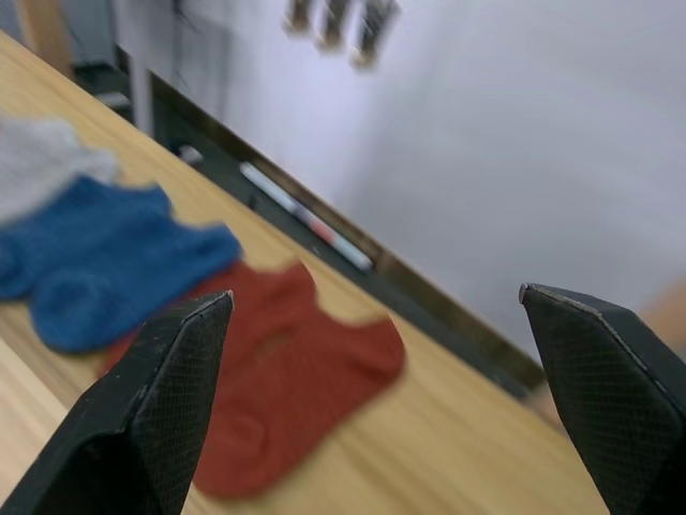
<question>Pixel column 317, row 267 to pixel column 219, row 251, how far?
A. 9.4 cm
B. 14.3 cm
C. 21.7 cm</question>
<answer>A</answer>
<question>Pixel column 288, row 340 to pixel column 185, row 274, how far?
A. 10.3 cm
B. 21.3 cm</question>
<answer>A</answer>
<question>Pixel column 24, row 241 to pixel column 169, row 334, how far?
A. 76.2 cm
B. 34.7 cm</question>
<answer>B</answer>
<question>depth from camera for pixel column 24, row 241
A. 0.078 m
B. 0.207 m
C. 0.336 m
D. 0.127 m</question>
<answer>C</answer>
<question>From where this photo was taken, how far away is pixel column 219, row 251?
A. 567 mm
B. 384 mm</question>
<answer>B</answer>
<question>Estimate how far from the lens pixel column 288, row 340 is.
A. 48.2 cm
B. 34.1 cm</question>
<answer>B</answer>
